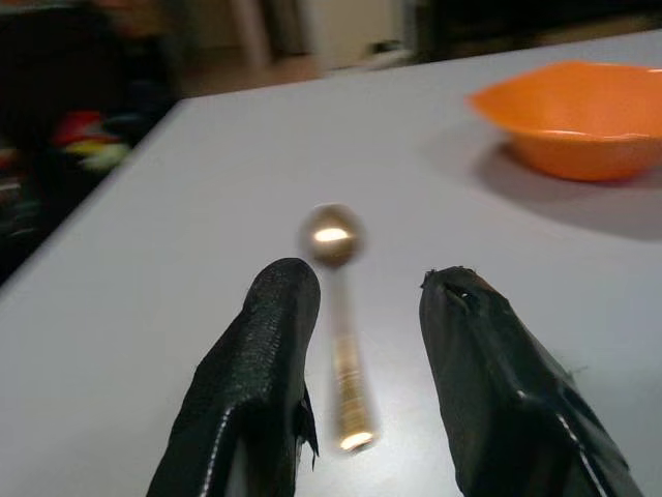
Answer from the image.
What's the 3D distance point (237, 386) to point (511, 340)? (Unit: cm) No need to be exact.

4 cm

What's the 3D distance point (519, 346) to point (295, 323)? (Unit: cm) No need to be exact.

4 cm

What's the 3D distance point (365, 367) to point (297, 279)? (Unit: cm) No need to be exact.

13 cm

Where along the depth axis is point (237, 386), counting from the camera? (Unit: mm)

61 mm

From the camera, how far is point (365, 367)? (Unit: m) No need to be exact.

0.20 m

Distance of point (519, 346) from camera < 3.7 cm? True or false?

False

